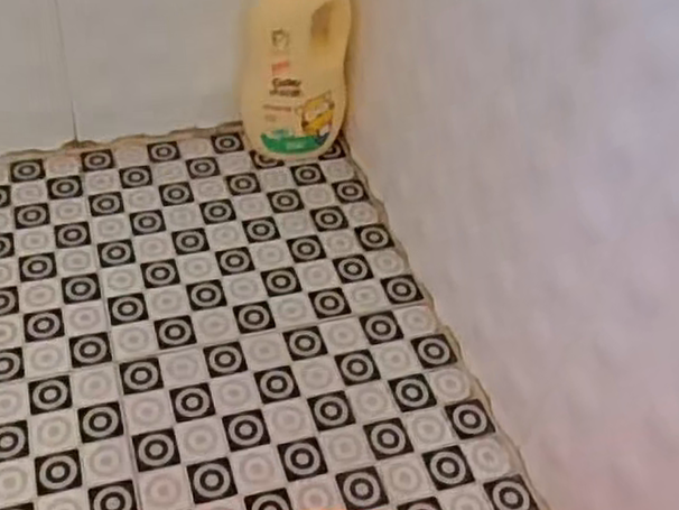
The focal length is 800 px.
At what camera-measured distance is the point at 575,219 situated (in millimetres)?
522

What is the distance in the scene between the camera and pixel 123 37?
785 mm

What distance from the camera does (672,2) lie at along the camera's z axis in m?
0.416

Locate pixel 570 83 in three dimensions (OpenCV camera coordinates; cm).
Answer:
(14.1, -10.5, 50.2)

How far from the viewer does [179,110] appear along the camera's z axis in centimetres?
84.2

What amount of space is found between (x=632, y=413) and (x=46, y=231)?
0.540 m

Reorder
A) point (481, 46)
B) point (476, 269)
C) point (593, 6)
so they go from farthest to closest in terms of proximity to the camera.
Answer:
1. point (476, 269)
2. point (481, 46)
3. point (593, 6)

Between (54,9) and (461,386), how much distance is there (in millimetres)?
508

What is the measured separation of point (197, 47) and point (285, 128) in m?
0.120

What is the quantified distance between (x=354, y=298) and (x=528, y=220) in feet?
0.718

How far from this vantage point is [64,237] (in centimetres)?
75.8

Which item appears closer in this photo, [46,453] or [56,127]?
[46,453]

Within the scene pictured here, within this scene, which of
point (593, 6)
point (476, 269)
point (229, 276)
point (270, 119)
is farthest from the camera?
point (270, 119)

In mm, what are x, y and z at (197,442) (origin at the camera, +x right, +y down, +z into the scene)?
(-110, 145, 621)

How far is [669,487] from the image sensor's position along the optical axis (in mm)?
477

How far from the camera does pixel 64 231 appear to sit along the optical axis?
0.763m

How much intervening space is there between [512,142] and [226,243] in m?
0.312

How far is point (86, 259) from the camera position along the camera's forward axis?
73.8 cm

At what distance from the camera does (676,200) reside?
1.430ft

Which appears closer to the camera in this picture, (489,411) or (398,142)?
(489,411)

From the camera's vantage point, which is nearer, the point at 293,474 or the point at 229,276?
the point at 293,474

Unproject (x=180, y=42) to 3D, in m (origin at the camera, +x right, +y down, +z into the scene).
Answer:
(-0.160, -0.215, 0.800)

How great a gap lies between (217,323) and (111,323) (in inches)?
3.65
